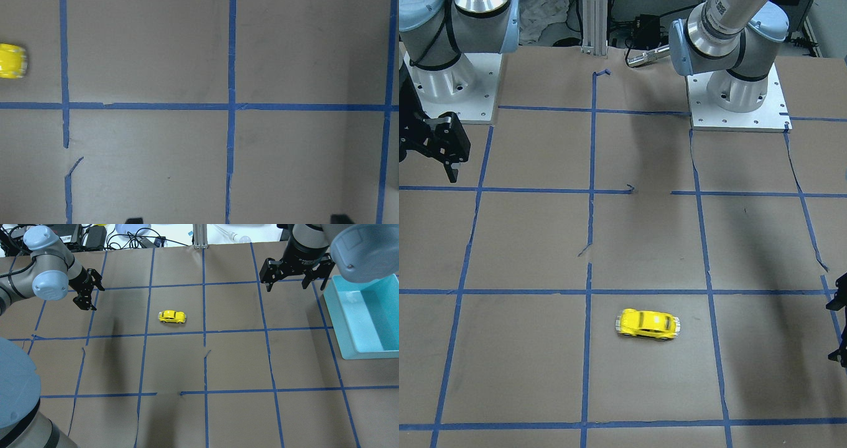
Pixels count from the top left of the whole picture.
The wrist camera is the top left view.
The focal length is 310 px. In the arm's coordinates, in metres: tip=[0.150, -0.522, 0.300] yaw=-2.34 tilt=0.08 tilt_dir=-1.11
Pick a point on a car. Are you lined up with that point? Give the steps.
Car: at (11, 60)
Spot straight below the gripper: (215, 143)
Offset right in the image ~ -0.284 m
Offset up in the image ~ 0.127 m
Image right, in the arm's axes = (cos(yaw), sin(yaw)) = (cos(-2.34), sin(-2.34)) = (-0.696, -0.718)
Image up, in the arm's axes = (-sin(yaw), cos(yaw)) = (0.718, -0.696)
Move = offset right * image right + offset up * image up = -0.284 * (-0.696, -0.718) + 0.127 * (0.718, -0.696) = (0.289, 0.116) m
Target = tip + move = (0.150, -0.522) + (0.289, 0.116) = (0.439, -0.406) m
Distance to move = sqrt(0.289**2 + 0.116**2) = 0.311 m
Lined up (within 0.02 m)? 0.311 >= 0.02, so no
